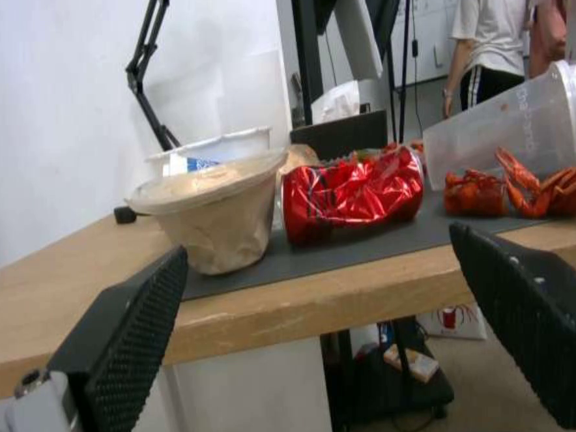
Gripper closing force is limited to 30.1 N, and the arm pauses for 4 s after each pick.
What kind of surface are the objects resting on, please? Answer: A wooden table with a dark mat
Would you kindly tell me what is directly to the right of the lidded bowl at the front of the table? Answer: A crumpled, shiny red can-like object is directly to the right of the lidded bowl.
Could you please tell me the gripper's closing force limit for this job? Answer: 30.1 N
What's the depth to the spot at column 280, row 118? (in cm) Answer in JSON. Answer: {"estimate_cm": 81.1}
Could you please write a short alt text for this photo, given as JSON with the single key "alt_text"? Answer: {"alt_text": "A robot gripper's view of a table holding a lidded bowl, a crushed red can, a clear plastic container and some red crayfish-like items."}
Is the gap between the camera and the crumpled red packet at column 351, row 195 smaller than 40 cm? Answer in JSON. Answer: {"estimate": true}
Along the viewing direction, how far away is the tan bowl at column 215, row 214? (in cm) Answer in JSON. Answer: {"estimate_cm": 23.4}
